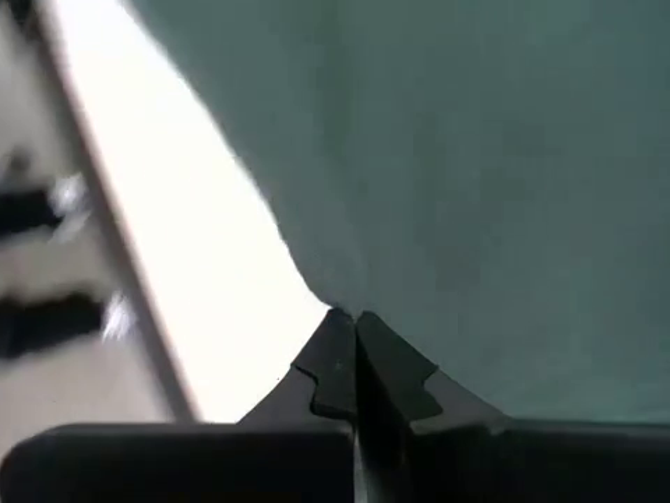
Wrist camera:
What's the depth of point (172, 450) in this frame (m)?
0.033 metres

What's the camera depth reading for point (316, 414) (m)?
0.060 metres

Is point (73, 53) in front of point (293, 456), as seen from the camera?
no

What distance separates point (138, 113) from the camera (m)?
0.230 metres

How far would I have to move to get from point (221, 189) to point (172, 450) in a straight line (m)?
0.200 metres

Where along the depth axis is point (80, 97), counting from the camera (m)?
0.235 metres

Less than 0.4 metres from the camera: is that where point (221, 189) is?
yes

